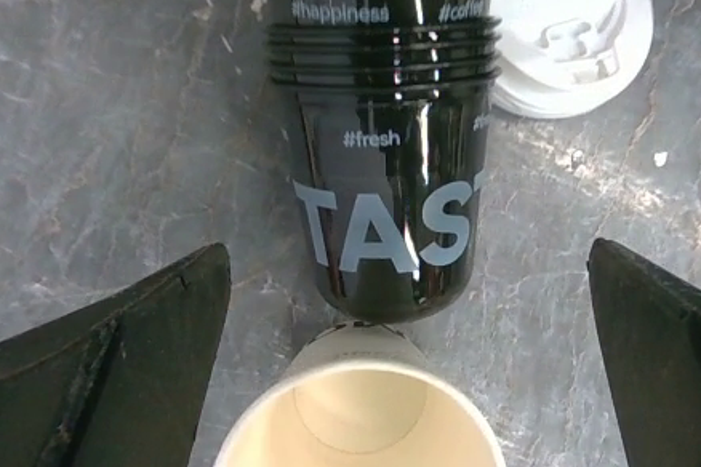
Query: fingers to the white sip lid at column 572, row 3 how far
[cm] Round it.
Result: 17 cm.
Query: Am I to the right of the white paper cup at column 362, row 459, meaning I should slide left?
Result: Yes.
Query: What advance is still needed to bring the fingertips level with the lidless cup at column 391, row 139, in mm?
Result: 58 mm.
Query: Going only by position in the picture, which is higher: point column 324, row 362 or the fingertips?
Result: The fingertips.
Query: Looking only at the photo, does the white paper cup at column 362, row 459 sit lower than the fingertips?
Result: Yes.
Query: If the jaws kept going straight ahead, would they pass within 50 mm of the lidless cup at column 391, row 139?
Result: Yes.
